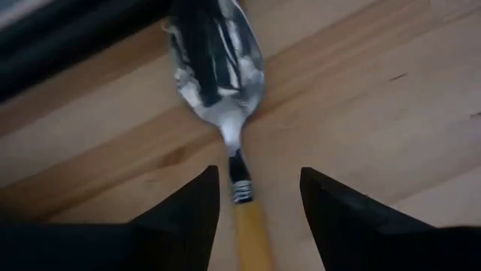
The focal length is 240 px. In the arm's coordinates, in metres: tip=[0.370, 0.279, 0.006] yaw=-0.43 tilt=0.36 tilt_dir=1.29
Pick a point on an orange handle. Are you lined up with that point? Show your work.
Orange handle: pixel (252, 233)
Going straight down, the gripper lands at: (264, 180)
Gap right in the image ≈ -0.006 m
Gap up in the image ≈ -0.024 m
Image right, in the arm's axes = (cos(yaw), sin(yaw)) = (cos(-0.43), sin(-0.43)) = (0.909, -0.417)
Image up, in the arm's axes = (-sin(yaw), cos(yaw)) = (0.417, 0.909)
Move = gap right × image right + gap up × image up = -0.006 × (0.909, -0.417) + (-0.024) × (0.417, 0.909) = (-0.015, -0.019) m
Target = tip + move = (0.370, 0.279) + (-0.015, -0.019) = (0.355, 0.260) m
Distance to move = √((-0.015)² + (-0.019)²) = 0.024 m
Lined up (within 0.02 m)? 0.024 ≥ 0.02, so no
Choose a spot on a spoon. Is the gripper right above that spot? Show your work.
Spoon: pixel (225, 89)
Going straight down, the gripper lands at: (264, 180)
Gap right in the image ≈ -0.017 m
Gap up in the image ≈ 0.039 m
Image right, in the arm's axes = (cos(yaw), sin(yaw)) = (cos(-0.43), sin(-0.43)) = (0.909, -0.417)
Image up, in the arm's axes = (-sin(yaw), cos(yaw)) = (0.417, 0.909)
Move = gap right × image right + gap up × image up = -0.017 × (0.909, -0.417) + 0.039 × (0.417, 0.909) = (0.001, 0.043) m
Target = tip + move = (0.370, 0.279) + (0.001, 0.043) = (0.371, 0.322) m
Distance to move = √(0.001² + 0.043²) = 0.043 m
Lined up (within 0.02 m)? 0.043 ≥ 0.02, so no
